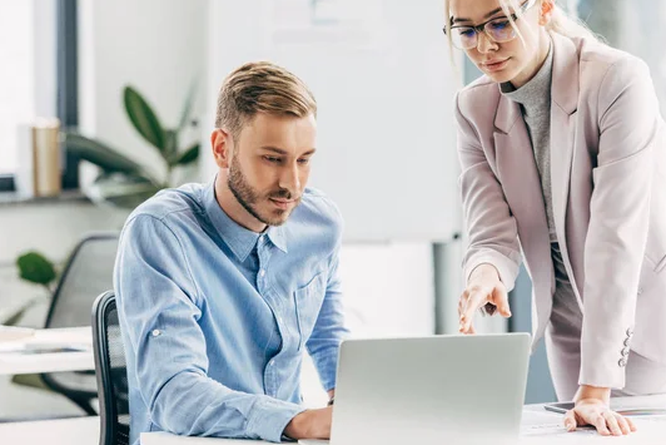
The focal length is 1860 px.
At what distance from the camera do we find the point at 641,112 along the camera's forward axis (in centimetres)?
305

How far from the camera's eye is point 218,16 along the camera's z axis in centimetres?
574

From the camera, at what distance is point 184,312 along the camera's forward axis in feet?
9.01

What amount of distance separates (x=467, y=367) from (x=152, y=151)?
5431mm

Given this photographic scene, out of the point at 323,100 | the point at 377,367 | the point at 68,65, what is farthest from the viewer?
the point at 68,65

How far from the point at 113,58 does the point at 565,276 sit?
4.56m

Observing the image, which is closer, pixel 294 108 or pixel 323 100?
pixel 294 108

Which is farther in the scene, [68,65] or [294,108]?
[68,65]

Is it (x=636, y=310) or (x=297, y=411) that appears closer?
(x=297, y=411)

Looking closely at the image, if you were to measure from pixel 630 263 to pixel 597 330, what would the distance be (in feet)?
0.40

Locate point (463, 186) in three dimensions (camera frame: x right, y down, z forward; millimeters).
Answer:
(240, -66, 3414)

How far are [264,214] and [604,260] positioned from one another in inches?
21.5

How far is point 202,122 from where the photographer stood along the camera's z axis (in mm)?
6580

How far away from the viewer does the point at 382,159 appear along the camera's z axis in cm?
604

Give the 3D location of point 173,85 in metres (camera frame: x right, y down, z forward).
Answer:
(-0.67, -0.57, 7.77)

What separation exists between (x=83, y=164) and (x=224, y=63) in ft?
6.95

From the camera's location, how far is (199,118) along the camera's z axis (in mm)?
7677

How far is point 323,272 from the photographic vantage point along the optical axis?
3276 mm

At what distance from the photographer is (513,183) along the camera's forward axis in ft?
10.8

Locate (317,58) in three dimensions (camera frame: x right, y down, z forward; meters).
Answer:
(-0.05, -0.52, 5.91)

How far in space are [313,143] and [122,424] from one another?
676 mm

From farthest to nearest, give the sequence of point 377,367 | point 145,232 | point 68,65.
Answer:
point 68,65 > point 145,232 > point 377,367

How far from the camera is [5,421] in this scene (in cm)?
450
